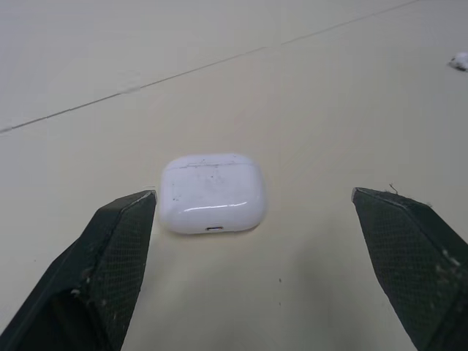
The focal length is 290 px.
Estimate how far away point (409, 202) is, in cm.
7.5
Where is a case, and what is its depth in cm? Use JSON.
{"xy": [212, 193], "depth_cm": 13.8}
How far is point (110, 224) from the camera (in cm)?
6.8
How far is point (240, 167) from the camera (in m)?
0.149
